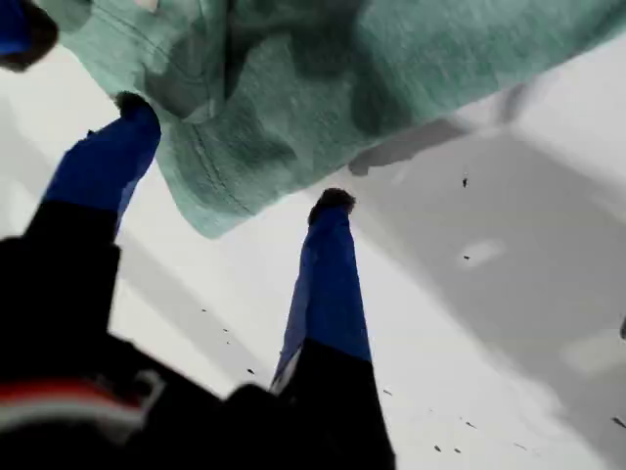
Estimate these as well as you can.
Verify: point (80, 118) has smaller depth from the camera than point (214, 301). (yes/no)
yes
Verify: point (205, 251) has smaller depth from the camera than point (515, 274). (yes/no)
no
Verify: point (226, 289) has smaller depth from the camera than point (277, 225). (yes/no)
no
Is the gap between the camera and point (357, 183) smaller than 4 in? (yes/no)
no
How far is point (357, 183) located from point (205, 251)?
3.2 in
